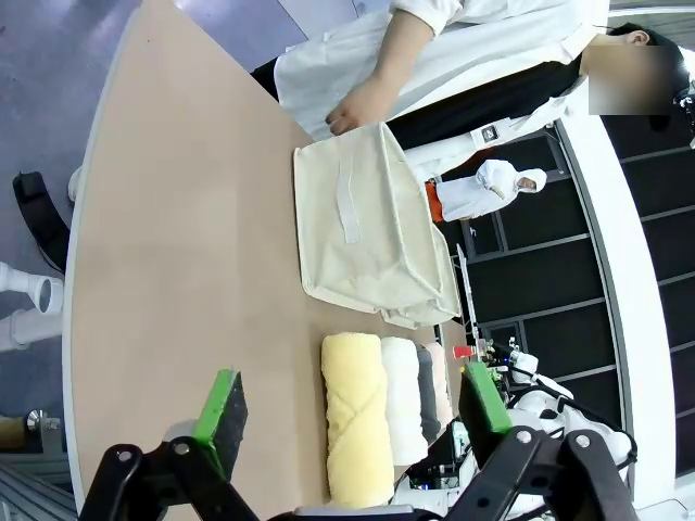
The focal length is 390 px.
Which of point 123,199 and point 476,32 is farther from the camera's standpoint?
point 476,32

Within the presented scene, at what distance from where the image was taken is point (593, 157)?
3.633 meters

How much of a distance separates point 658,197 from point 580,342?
6.014 ft

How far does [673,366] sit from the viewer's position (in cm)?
287.8

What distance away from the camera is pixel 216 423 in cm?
10.4

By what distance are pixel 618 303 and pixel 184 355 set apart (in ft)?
13.643

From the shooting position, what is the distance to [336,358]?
1.546 feet

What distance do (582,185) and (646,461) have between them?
3.042 metres

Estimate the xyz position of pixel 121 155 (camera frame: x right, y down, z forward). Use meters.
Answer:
(-0.172, -0.085, 0.258)

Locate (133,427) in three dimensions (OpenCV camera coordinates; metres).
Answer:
(-0.142, 0.107, 0.220)

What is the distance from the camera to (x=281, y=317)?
1.414 ft

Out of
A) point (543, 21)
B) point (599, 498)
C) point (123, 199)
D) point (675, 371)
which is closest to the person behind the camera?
point (599, 498)

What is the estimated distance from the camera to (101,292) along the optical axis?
22.4cm

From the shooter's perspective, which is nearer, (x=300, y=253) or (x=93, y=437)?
(x=93, y=437)

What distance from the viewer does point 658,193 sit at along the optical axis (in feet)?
10.682

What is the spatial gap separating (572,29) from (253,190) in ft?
2.381

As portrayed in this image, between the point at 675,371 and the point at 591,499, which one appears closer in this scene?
the point at 591,499

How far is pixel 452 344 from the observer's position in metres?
2.269

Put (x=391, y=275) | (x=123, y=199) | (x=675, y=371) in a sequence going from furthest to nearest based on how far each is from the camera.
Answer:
(x=675, y=371)
(x=391, y=275)
(x=123, y=199)

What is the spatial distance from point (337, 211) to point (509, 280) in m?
3.942

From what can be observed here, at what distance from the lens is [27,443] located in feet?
2.202

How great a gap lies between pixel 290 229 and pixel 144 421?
315 millimetres

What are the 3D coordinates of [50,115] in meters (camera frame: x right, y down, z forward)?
(-0.960, -0.491, 0.947)
